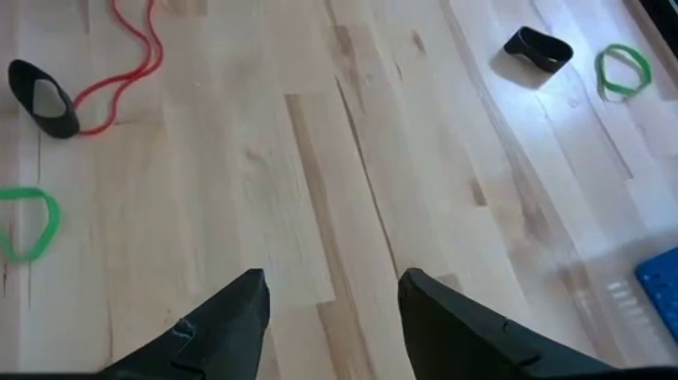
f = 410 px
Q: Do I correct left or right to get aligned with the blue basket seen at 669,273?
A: right
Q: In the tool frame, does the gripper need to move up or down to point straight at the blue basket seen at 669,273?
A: down
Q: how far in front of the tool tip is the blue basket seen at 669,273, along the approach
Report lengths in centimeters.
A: 14.6 cm
